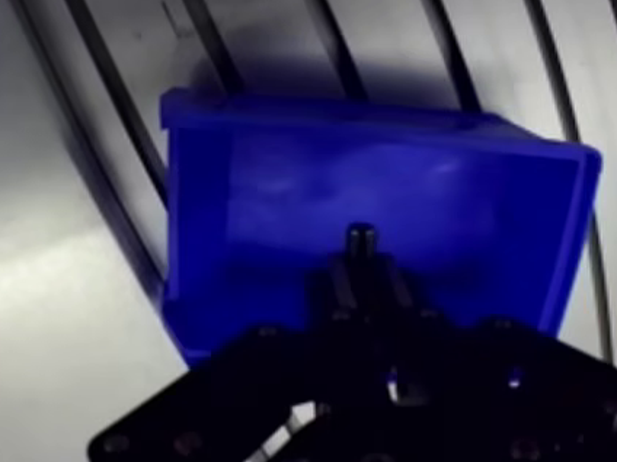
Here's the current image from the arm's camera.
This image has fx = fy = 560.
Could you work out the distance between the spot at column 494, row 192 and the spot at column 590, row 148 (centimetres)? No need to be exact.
~8 centimetres.

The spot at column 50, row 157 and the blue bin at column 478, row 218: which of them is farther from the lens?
The blue bin at column 478, row 218.

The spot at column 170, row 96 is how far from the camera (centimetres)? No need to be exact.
~21 centimetres.

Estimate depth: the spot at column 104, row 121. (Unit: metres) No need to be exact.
~0.25 metres.

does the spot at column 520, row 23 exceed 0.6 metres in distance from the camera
No.

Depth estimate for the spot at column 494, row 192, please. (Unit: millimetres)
~269 millimetres.

